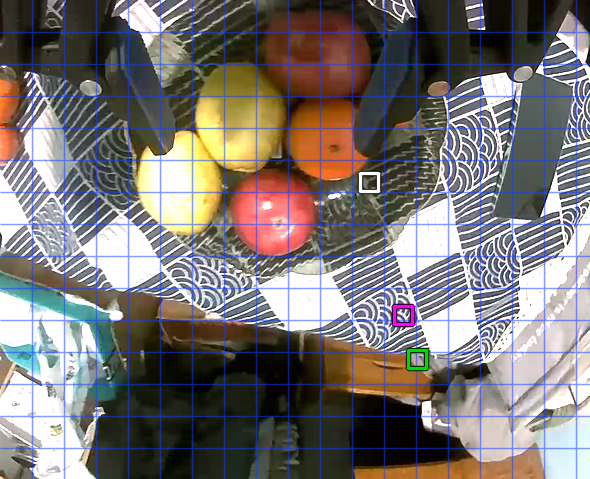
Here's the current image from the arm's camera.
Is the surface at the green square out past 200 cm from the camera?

No

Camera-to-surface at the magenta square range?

35.8 cm

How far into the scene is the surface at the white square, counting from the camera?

28.7 cm

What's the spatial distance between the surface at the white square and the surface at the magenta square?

17.3 cm

